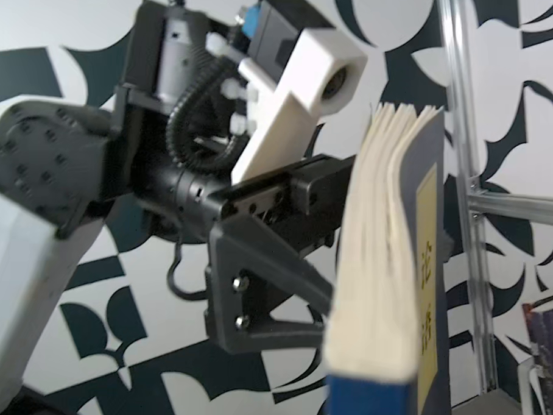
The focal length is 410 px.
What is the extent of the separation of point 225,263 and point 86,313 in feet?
1.931

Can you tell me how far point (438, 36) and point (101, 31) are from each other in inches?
21.35

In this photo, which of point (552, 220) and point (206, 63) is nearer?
point (206, 63)

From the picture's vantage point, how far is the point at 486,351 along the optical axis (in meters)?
0.811

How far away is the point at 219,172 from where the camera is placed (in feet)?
0.869

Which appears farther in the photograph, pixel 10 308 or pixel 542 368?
pixel 10 308

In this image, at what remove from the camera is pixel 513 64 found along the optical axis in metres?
0.623

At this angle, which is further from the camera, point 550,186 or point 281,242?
point 550,186

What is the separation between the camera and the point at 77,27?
0.674 meters

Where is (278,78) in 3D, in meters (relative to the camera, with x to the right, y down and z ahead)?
(0.004, -0.057, 0.212)

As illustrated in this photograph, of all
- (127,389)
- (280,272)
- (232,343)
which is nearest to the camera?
(280,272)

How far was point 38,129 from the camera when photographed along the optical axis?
0.953 feet

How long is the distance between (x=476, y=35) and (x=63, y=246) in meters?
0.699

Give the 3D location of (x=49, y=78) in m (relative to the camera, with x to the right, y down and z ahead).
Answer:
(-0.293, -0.157, 0.675)

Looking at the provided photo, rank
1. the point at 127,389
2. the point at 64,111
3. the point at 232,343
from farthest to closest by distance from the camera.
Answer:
the point at 127,389 → the point at 64,111 → the point at 232,343

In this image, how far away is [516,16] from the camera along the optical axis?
0.601 metres

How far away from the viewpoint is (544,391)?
279 millimetres

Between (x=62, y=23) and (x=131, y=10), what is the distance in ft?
0.291

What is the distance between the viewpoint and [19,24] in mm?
665

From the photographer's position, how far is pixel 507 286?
2.392 feet

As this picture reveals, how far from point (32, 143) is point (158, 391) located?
55.0 cm

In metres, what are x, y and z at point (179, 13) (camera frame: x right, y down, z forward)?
(-0.051, -0.104, 0.275)

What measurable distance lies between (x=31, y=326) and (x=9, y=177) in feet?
0.349
